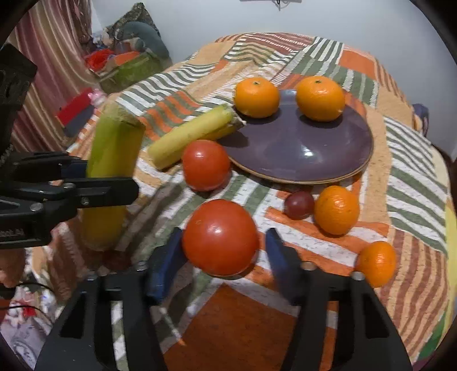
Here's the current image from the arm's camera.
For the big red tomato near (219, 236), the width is 4 cm.
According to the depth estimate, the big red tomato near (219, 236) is 9 cm from the camera.
